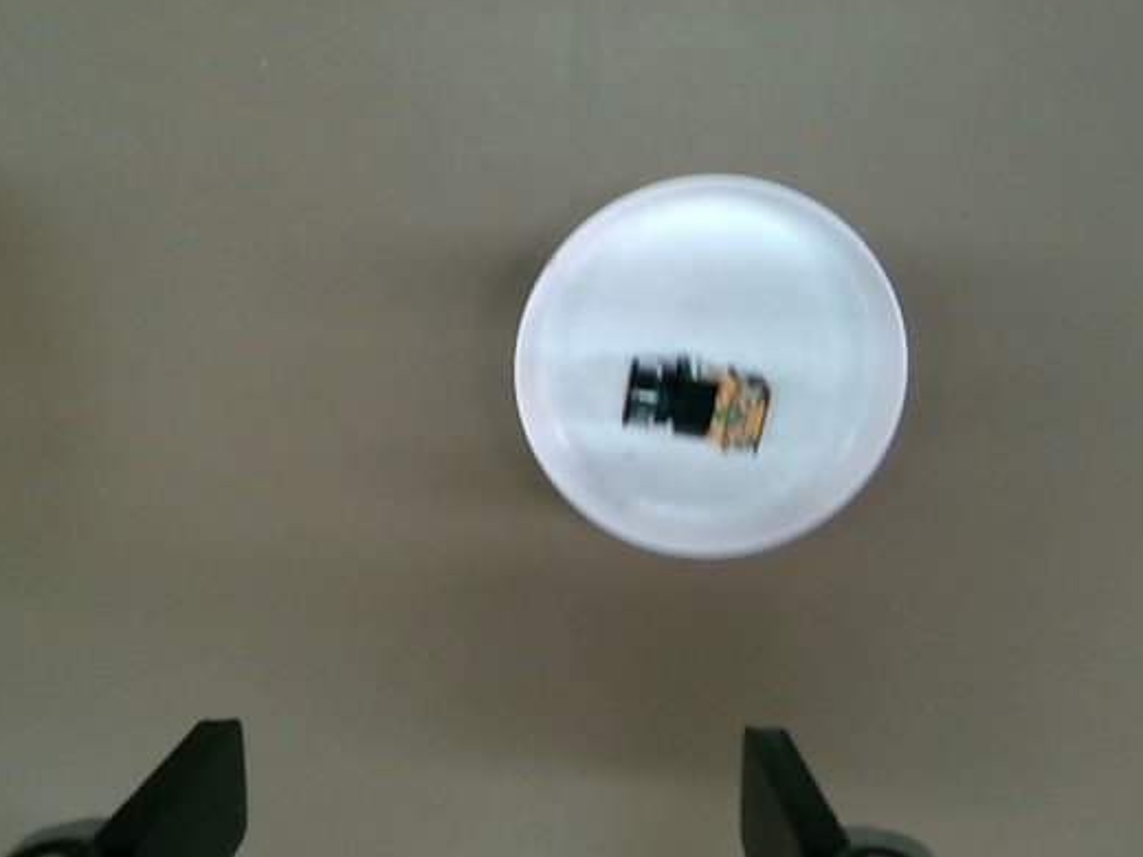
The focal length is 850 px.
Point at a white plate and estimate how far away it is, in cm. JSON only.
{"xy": [715, 269], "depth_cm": 40.2}
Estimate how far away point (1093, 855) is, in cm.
48.0
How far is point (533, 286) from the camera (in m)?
0.422
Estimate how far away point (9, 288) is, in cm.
45.8
